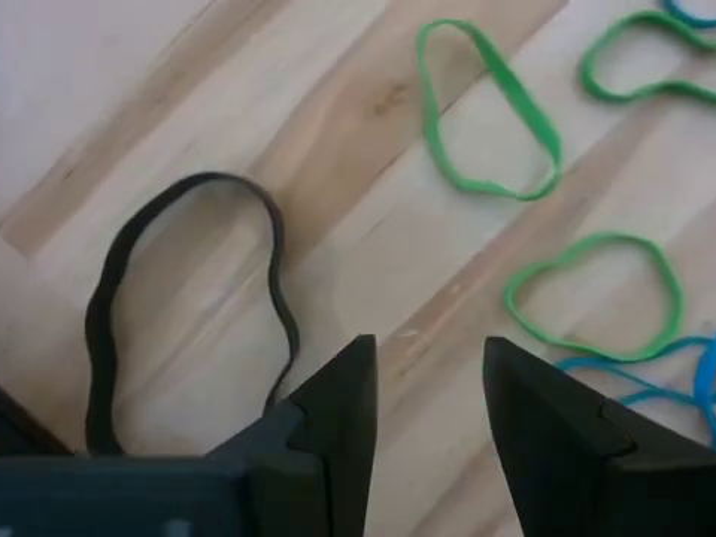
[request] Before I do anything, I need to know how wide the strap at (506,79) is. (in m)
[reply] 0.040 meters
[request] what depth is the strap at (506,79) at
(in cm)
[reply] 17.1 centimeters
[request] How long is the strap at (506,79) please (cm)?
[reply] 7.0 centimeters
